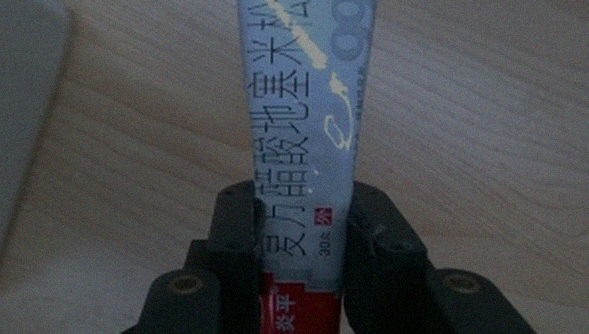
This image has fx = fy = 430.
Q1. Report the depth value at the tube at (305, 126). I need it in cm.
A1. about 8.8 centimeters

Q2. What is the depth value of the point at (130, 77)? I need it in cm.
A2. about 18.7 centimeters

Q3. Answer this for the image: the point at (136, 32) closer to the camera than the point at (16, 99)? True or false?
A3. false

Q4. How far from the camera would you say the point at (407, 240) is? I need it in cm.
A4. about 8.1 centimeters

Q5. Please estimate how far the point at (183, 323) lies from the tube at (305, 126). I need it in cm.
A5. about 4.5 centimeters

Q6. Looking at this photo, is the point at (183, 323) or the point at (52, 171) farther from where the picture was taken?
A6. the point at (52, 171)

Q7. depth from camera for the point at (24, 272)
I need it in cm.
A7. about 19.3 centimeters

